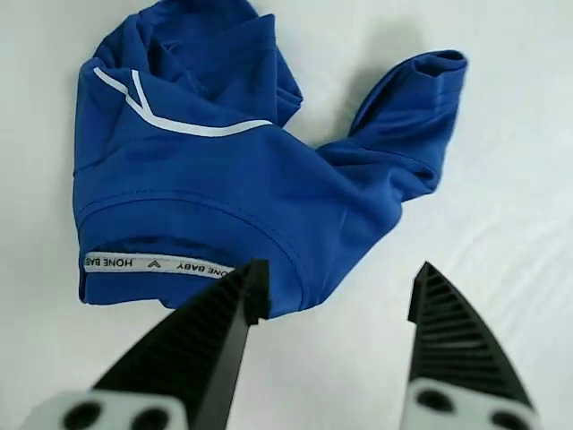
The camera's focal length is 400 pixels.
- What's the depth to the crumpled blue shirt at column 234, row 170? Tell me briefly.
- Depth: 18.7 cm.
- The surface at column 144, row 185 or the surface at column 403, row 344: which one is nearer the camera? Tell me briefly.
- It looks like the surface at column 144, row 185 is nearer.
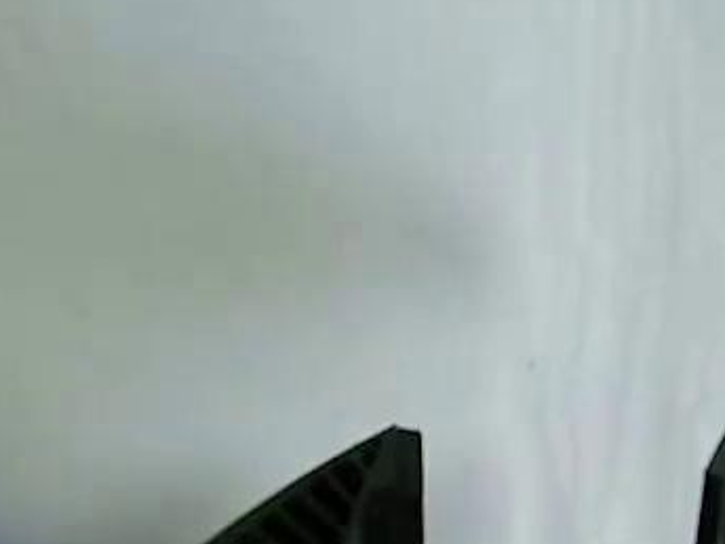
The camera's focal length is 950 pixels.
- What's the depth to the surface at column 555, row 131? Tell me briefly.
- Depth: 16.9 cm.
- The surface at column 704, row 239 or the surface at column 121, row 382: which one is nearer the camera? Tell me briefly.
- It looks like the surface at column 704, row 239 is nearer.
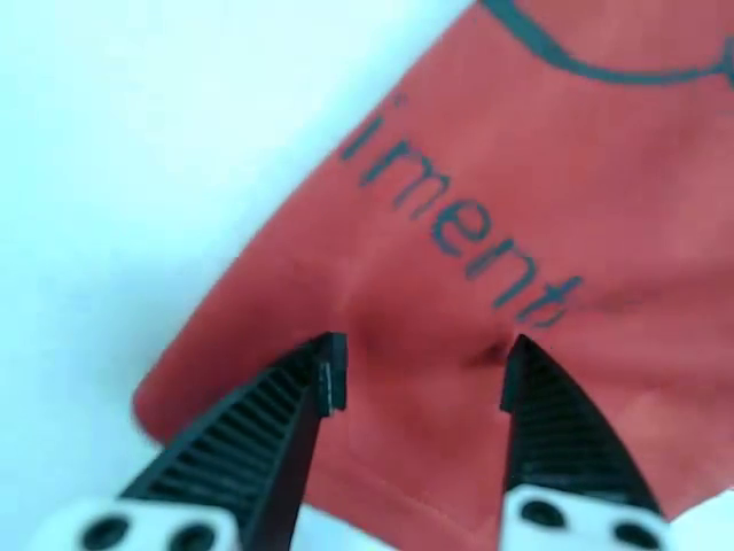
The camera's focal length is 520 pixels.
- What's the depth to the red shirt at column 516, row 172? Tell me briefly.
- Depth: 11.7 cm.
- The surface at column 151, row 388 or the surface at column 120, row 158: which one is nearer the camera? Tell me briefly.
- It looks like the surface at column 120, row 158 is nearer.
